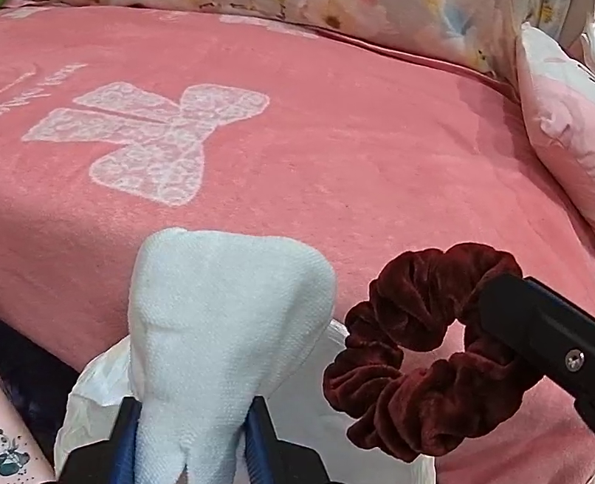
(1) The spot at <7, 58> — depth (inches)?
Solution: Estimated at 23.2 inches.
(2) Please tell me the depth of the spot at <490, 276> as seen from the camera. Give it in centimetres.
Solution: Looks like 12.8 centimetres.
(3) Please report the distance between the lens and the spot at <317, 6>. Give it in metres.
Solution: Estimated at 0.839 metres.
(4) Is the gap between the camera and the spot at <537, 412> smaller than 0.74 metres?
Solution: yes
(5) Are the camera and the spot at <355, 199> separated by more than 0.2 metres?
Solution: yes
